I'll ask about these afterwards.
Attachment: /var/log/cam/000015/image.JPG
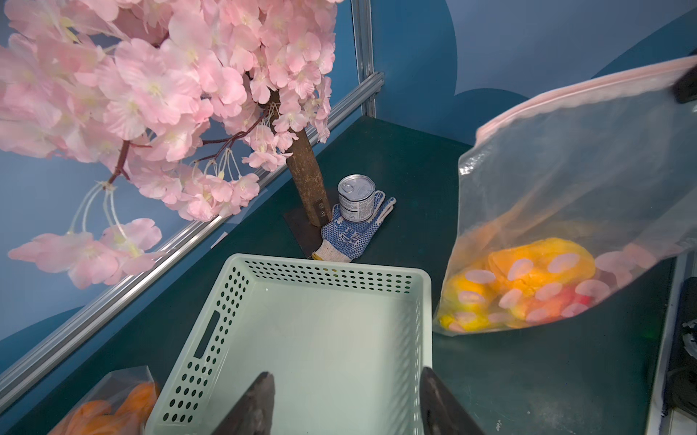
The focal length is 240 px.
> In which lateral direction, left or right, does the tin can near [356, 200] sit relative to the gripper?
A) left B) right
B
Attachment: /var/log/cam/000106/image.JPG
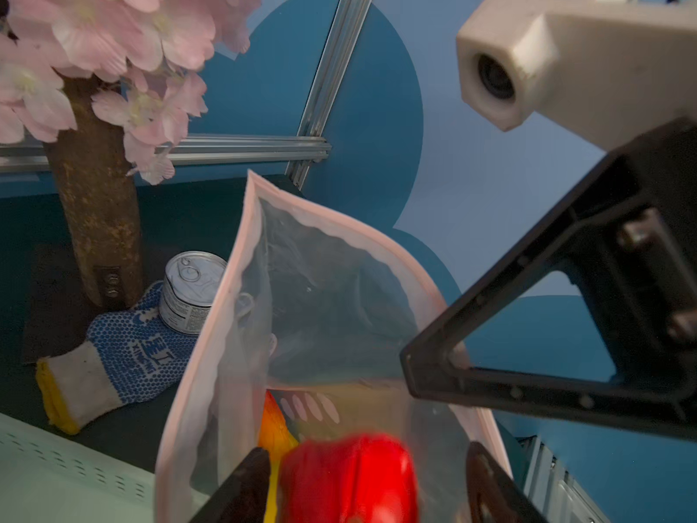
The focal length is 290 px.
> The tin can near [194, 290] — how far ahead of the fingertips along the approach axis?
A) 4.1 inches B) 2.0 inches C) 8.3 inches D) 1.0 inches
C
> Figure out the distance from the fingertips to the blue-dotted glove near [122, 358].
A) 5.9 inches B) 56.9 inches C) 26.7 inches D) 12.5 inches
D
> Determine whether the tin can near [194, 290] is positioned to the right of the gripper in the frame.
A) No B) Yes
A
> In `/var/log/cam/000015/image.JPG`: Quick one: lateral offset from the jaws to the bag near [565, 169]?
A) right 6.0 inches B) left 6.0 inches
A
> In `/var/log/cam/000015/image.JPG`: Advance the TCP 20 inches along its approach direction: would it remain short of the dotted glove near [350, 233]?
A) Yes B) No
B
